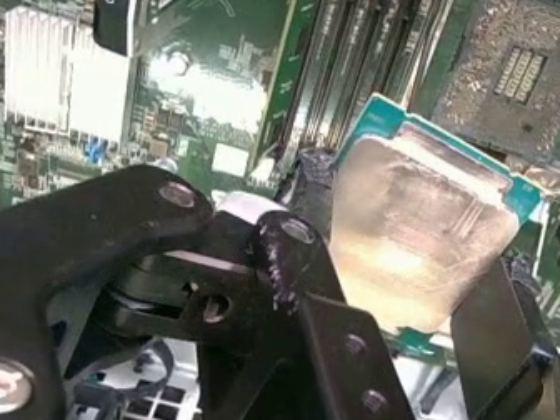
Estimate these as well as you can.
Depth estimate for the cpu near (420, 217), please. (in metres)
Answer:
0.141 m.
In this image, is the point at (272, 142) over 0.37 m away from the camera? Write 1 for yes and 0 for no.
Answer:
0
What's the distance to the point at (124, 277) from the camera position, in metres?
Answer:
0.101 m.
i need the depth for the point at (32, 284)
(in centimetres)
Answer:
7.7 cm.
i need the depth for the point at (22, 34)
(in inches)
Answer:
9.9 in.
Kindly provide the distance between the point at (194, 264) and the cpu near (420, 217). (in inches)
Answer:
2.3 in.
